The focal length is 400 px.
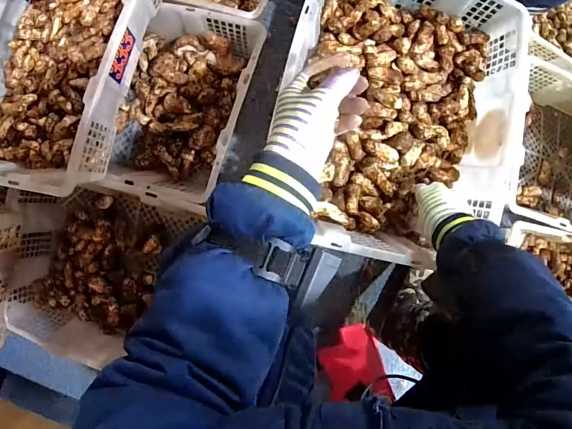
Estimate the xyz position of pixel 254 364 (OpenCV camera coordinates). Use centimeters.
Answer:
(-2.8, 12.4, 31.2)

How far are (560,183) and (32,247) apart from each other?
1.321 m

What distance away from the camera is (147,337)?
0.966ft

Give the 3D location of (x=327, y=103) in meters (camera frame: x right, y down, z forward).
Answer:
(0.036, -0.102, 0.351)

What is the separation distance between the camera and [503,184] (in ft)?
1.779

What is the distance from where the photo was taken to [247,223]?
0.322 m

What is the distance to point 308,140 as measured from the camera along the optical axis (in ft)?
1.140

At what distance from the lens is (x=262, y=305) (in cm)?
31.7

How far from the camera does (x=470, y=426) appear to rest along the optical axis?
234 mm

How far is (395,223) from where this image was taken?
2.130 ft

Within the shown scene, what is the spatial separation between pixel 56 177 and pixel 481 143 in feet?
2.235

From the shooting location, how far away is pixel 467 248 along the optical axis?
0.435 m

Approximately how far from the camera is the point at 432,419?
0.265 metres

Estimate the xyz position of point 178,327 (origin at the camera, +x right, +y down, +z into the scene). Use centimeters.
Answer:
(-8.5, 8.5, 28.9)
